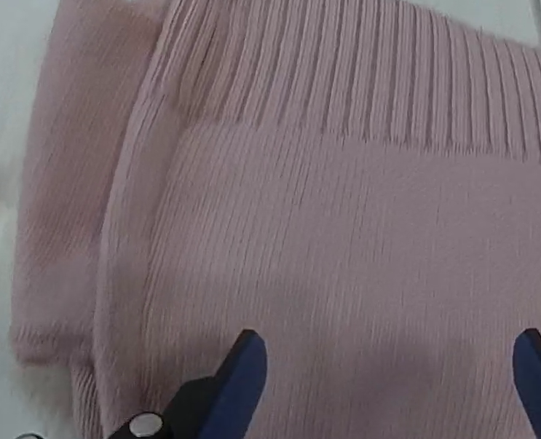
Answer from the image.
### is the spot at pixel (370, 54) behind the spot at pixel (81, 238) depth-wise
Yes

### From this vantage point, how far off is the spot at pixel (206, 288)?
160 millimetres

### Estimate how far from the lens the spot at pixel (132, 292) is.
158 millimetres

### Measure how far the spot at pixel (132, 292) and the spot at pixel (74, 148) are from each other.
60 millimetres

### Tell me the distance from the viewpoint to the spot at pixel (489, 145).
180 millimetres

